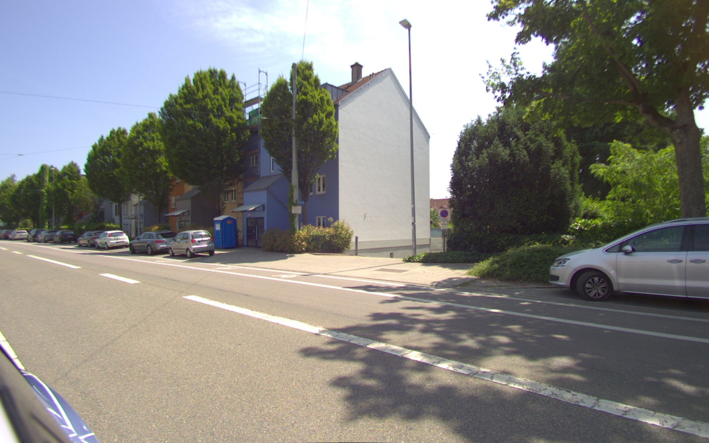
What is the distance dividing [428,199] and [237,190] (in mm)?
16506

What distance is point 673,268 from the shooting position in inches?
271

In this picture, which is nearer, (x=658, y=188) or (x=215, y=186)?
(x=658, y=188)

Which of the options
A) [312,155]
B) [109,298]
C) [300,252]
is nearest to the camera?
[109,298]

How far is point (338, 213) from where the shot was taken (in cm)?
2374

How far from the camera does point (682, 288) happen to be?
6.81 metres

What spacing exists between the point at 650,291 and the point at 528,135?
9.34 m

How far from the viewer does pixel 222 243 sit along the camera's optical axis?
25.1m

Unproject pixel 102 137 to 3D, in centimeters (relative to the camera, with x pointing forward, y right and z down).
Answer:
(4222, -2824, -926)

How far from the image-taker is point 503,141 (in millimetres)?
15529

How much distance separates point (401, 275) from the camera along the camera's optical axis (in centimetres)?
1221

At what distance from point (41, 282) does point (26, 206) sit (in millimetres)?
65655

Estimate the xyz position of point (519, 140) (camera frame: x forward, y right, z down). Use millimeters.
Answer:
(14811, 6859, -3110)

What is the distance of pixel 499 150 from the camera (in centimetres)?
1439

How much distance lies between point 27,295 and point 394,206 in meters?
23.0

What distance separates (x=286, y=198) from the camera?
25891mm

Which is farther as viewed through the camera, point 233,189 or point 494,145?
point 233,189

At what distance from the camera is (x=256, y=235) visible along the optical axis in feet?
83.2

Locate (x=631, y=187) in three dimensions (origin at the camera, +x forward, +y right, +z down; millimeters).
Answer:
(14100, 10807, -1217)

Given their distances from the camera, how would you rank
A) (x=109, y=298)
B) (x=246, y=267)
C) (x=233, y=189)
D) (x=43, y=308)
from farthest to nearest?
(x=233, y=189), (x=246, y=267), (x=109, y=298), (x=43, y=308)

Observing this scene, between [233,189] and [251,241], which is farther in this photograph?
[233,189]

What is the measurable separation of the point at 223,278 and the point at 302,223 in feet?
38.3

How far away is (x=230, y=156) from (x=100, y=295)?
73.6 feet
